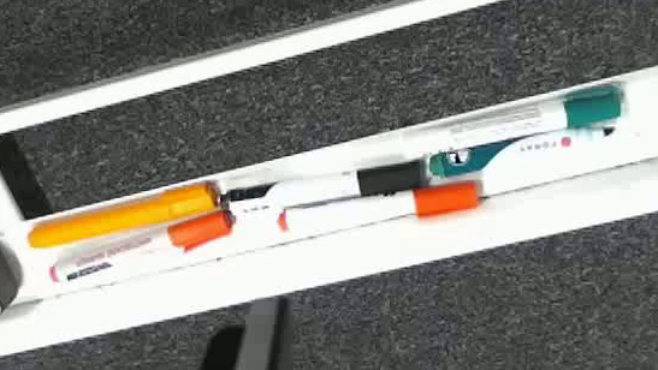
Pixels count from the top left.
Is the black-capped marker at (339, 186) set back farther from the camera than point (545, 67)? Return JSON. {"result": false}
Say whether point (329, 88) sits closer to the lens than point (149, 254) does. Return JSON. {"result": false}
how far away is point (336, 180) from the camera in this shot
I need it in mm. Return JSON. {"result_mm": 555}
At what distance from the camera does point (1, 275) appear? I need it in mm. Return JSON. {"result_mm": 596}
